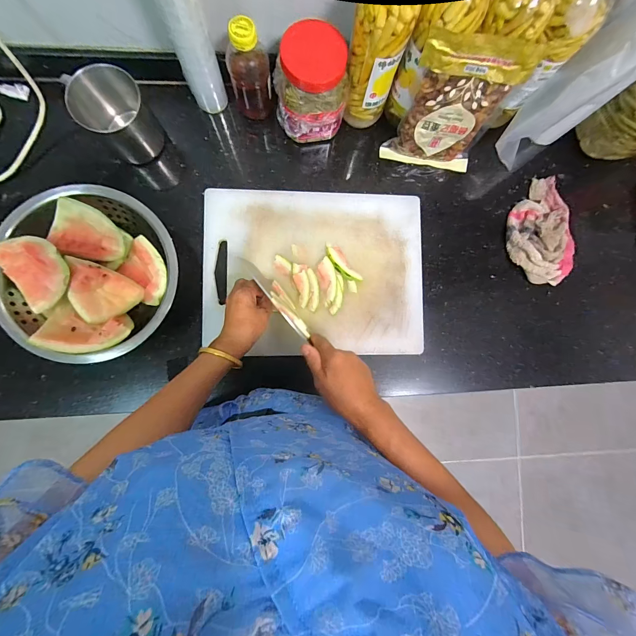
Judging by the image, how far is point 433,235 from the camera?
23.07 inches

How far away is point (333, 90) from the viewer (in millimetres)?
473

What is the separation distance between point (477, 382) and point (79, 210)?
2.400 feet

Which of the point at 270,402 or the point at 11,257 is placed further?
the point at 11,257

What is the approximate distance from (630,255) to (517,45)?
0.515 m

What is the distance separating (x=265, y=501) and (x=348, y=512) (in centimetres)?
4.6

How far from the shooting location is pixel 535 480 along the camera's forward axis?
1.385 m

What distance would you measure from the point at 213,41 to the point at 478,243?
1.838 feet

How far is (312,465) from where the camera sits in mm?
184

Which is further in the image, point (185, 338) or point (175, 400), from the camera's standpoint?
point (185, 338)

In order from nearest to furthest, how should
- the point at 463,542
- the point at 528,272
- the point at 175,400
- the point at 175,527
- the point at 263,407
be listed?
the point at 175,527 → the point at 463,542 → the point at 175,400 → the point at 263,407 → the point at 528,272

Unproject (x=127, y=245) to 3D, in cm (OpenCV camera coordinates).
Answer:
(-30.4, -11.6, 50.0)

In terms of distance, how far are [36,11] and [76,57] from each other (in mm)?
78

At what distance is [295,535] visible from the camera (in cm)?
14.8

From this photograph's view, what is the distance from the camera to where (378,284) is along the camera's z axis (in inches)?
22.03

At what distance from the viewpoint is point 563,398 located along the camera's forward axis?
58.15 inches

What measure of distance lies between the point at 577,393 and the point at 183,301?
1774mm

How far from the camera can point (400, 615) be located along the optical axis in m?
0.133

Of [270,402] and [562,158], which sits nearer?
[270,402]

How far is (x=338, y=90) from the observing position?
0.478 metres

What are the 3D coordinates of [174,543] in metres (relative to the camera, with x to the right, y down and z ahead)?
(-0.061, 0.096, 0.133)

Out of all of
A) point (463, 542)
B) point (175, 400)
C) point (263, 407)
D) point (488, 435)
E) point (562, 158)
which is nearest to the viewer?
point (463, 542)

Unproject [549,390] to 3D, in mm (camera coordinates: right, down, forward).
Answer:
(1130, 350, 1483)
